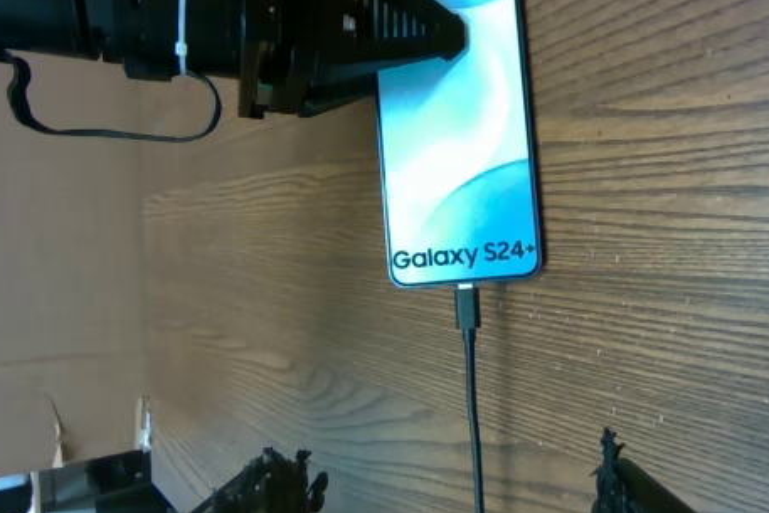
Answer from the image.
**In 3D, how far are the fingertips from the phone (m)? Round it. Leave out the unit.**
0.22

